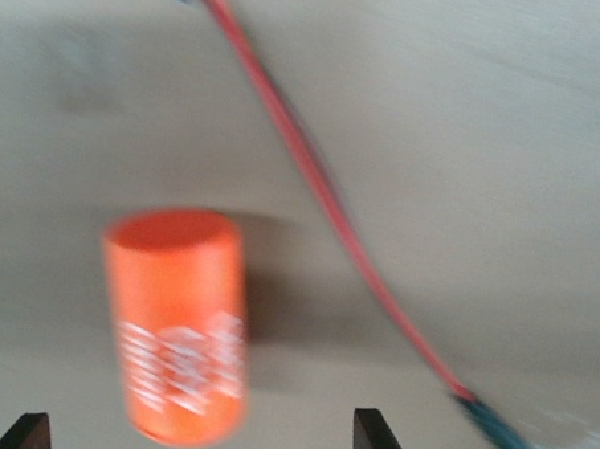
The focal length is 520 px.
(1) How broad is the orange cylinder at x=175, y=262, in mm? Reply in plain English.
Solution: The width of the orange cylinder at x=175, y=262 is 49mm.
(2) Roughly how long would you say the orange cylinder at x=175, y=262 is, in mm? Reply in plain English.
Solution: Physically, the orange cylinder at x=175, y=262 is about 92mm in length.
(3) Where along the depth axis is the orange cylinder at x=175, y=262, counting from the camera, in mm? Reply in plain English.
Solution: The camera depth at the orange cylinder at x=175, y=262 is 171mm.
